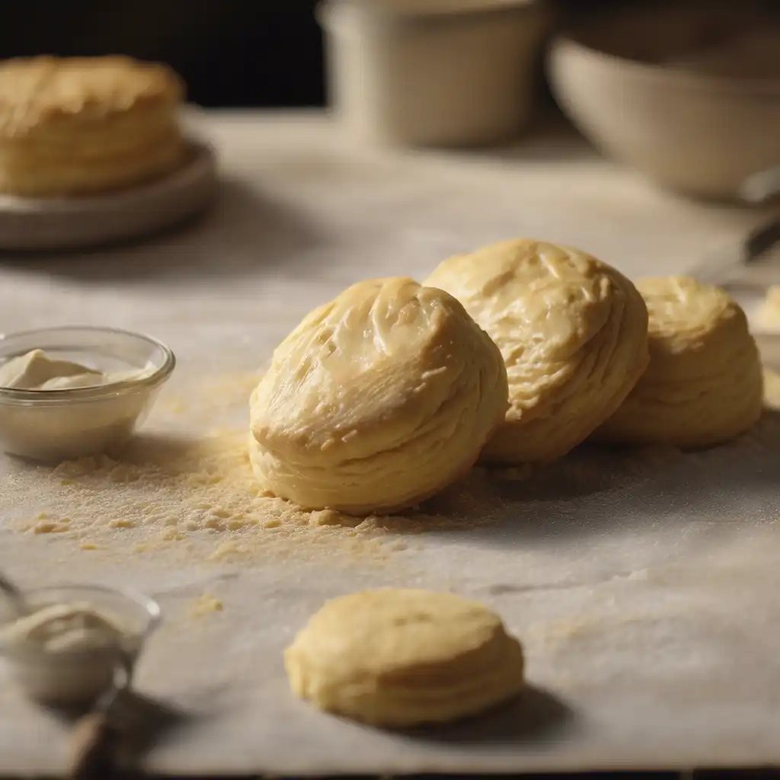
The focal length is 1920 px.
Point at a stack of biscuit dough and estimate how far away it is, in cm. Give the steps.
Pixel: (494, 376)
Edge pixels: (253, 415), (752, 337)
Size in the image = √((752 − 253)² + (415 − 337)²) = 505 px
Physical size ≈ 14.0 cm
Distance from the camera = focal length × physical size ÷ size in the image = 1920 × 14.0 ÷ 505 = 53.2 cm
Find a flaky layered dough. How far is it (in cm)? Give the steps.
Pixel: (376, 400)
Edge pixels: (257, 475), (484, 334)
Size in the image = √((484 − 257)² + (475 − 334)²) = 267 px
Physical size ≈ 7.1 cm
Distance from the camera = focal length × physical size ÷ size in the image = 1920 × 7.1 ÷ 267 = 51.1 cm
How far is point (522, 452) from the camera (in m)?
0.54
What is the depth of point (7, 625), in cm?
44.8
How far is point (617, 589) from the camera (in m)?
0.49
